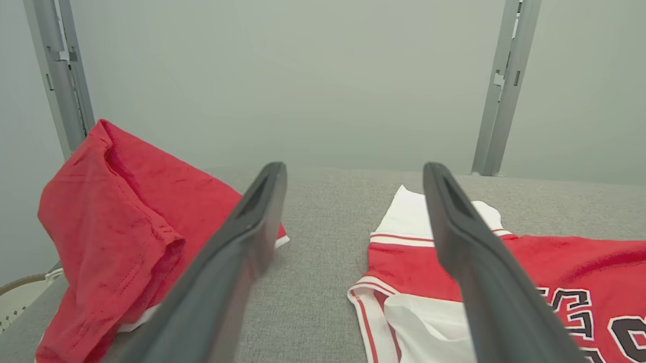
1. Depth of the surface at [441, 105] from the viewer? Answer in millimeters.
794
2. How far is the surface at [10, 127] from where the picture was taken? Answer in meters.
0.637
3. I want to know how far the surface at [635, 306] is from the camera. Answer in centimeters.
29.3
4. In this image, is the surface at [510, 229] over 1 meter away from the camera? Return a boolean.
false
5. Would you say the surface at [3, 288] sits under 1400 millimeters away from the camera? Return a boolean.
true
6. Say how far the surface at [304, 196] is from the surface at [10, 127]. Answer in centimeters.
58.6
